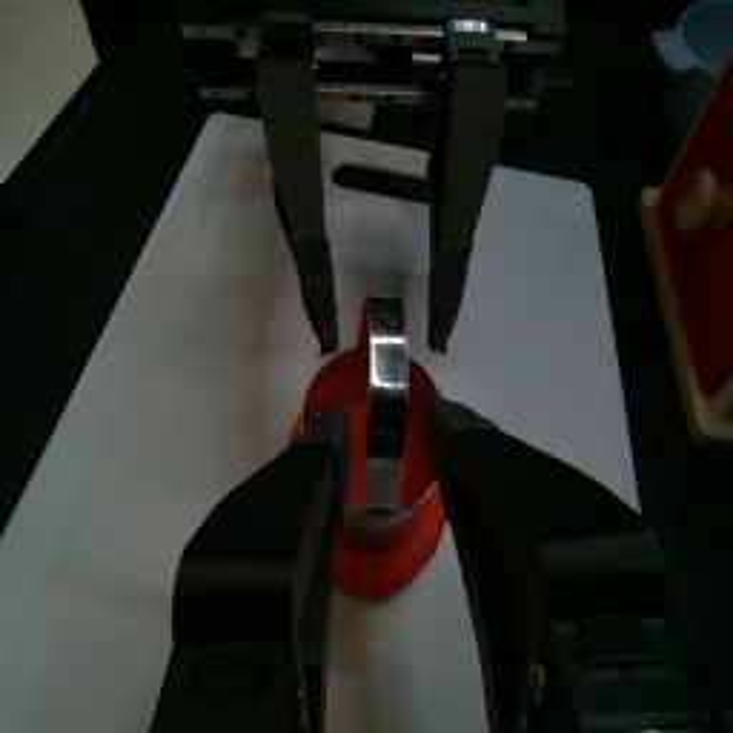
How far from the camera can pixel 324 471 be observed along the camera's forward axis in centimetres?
9.8

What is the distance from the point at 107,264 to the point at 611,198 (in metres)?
0.34

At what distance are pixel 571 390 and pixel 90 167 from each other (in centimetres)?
32.3

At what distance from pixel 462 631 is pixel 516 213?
21.0 cm

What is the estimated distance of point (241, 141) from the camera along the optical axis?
0.32 m

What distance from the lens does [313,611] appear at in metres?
0.10

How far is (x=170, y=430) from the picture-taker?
0.22 meters

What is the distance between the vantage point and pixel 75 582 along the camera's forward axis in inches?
7.29

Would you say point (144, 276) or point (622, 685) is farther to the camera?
point (144, 276)

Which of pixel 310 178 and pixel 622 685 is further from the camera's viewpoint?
pixel 310 178

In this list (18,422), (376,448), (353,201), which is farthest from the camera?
(353,201)

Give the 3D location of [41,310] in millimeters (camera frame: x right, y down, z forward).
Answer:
(-180, -23, 246)

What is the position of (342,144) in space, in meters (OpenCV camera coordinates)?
(-0.018, -0.121, 0.326)

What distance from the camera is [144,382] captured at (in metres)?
0.23

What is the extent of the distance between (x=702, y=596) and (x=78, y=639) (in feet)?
0.87

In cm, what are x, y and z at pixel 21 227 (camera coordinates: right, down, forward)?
(-21.1, -6.4, 27.2)

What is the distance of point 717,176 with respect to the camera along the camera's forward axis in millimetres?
233

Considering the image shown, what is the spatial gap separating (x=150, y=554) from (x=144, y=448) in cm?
4.0

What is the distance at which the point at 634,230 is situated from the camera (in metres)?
0.30

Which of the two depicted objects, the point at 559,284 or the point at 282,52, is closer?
the point at 282,52

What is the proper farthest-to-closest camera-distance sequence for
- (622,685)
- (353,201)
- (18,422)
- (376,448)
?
(353,201) → (18,422) → (376,448) → (622,685)

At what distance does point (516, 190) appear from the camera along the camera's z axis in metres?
0.32

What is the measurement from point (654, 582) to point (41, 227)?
13.02 inches
